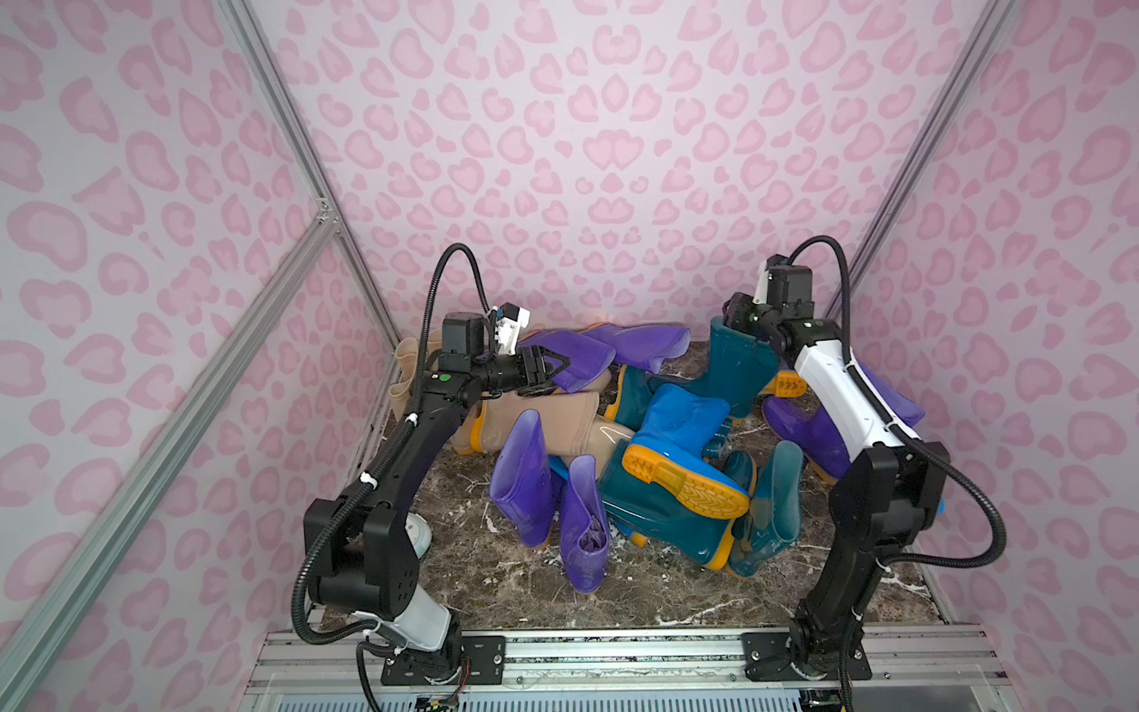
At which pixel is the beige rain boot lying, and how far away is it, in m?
(573, 425), 0.944 m
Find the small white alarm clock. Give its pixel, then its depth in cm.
(417, 529), 86.9 cm
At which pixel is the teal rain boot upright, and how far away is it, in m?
(743, 368), 1.027 m
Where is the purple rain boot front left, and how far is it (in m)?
(527, 493), 0.681 m
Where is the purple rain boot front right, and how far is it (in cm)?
(583, 506), 65.2 cm
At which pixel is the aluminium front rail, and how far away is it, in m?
(916, 666), 0.743 m
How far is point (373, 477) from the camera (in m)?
0.467
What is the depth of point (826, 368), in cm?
59.2
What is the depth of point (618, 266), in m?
1.089
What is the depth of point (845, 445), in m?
0.561
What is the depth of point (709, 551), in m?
0.806
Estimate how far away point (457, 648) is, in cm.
67.8
